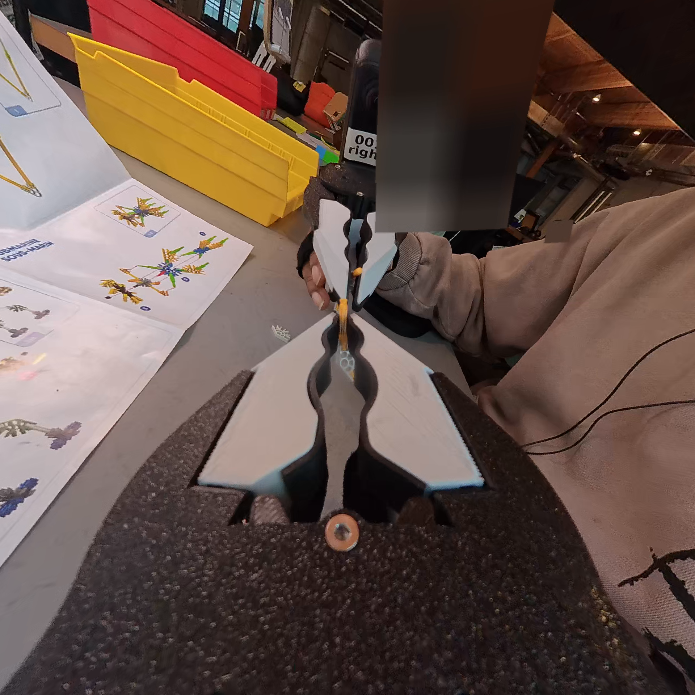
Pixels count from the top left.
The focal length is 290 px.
The camera depth at the big paper sheet at 113,300 is 8.9 inches.
The segment joining point 599,468 and the red bin at 180,56 has a length of 32.6 inches.
As far as I can tell, the yellow bin at 195,150 is 15.7 inches from the camera.
The camera is separated from point 235,146 by 15.2 inches.
The distance from the big paper sheet at 113,300 to point 159,75 is 19.8 inches.
The z-distance from the camera to the gray table at 244,300 is 11.8 inches.
Measured in 3D, the distance from point 287,388 to the yellow bin at 195,150 is 18.1 inches.
